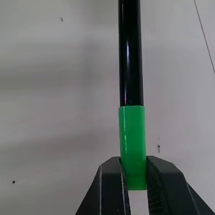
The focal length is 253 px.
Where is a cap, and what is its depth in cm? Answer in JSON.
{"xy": [132, 141], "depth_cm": 9.7}
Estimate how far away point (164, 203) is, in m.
0.069
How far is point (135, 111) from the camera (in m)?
0.097
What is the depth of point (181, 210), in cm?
6.6
